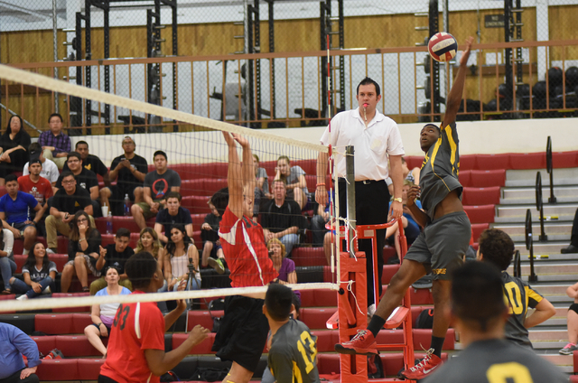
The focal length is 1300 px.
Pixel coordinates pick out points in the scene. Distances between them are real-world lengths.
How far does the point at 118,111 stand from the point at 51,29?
3526mm

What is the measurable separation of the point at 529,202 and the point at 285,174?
387 centimetres

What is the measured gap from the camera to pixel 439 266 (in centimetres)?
947

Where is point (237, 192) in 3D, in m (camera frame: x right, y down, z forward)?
(-0.39, 0.01, 9.95)

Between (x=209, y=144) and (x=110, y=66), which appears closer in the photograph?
(x=209, y=144)

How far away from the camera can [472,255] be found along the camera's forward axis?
15844 millimetres

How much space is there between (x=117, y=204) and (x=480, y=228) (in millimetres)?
6275

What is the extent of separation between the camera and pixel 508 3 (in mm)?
25547

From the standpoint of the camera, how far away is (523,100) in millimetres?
26109

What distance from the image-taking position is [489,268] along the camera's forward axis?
15.0 ft

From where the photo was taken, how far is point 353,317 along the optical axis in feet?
34.1

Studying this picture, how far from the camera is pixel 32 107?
3219 cm

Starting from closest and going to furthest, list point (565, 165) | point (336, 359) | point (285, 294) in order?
1. point (285, 294)
2. point (336, 359)
3. point (565, 165)

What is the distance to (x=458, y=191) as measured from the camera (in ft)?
32.1

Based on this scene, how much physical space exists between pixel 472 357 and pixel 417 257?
18.5 feet

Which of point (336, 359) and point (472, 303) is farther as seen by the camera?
point (336, 359)

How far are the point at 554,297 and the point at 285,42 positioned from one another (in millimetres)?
17020

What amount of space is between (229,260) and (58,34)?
23.9m

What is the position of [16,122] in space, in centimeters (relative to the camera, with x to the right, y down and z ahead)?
(-472, -120, 2253)

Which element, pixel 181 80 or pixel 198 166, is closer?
pixel 198 166

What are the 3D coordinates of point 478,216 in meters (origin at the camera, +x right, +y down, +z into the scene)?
(2.83, 0.37, 19.41)

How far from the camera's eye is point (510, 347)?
422cm

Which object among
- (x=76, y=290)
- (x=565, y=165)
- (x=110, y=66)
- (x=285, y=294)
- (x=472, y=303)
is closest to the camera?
(x=472, y=303)
